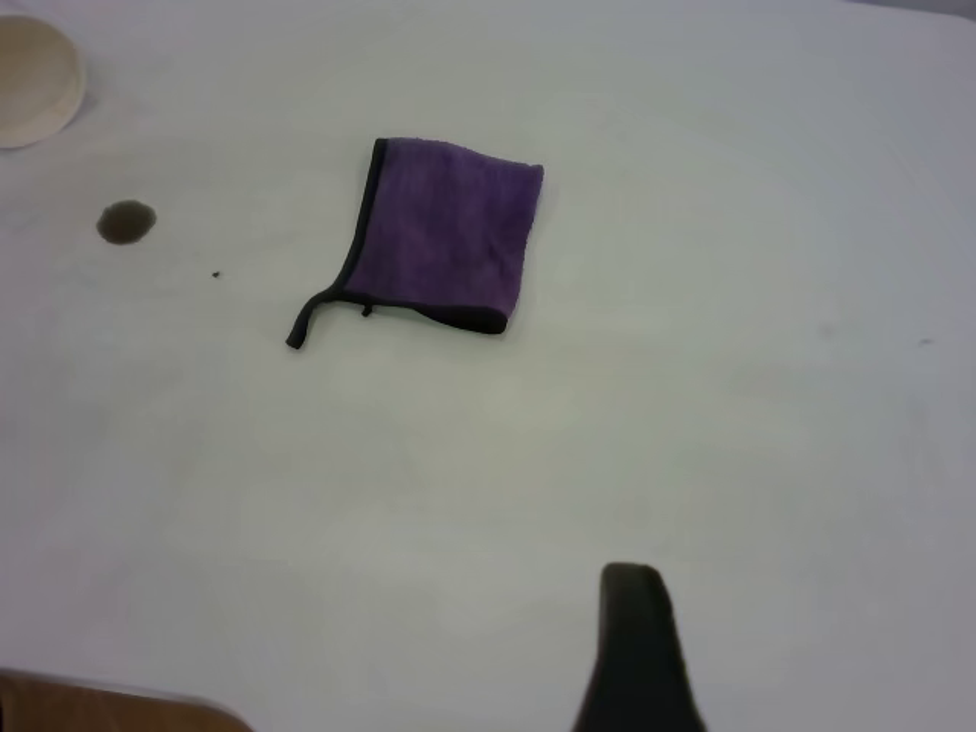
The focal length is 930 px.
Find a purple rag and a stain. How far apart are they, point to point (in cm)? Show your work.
Purple rag: at (449, 209), depth ~ 58.0 cm
Stain: at (127, 221), depth ~ 58.8 cm
Difference across the image ~ 20.3 cm
Depth difference = 58.8 - 58.0 = 0.8 cm
Straight-line distance = sqrt(difference across the image**2 + depth difference**2) = sqrt(20.3**2 + 0.8**2) = 20.3 cm
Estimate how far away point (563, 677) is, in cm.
45.1
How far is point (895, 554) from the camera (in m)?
0.489
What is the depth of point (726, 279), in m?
0.578
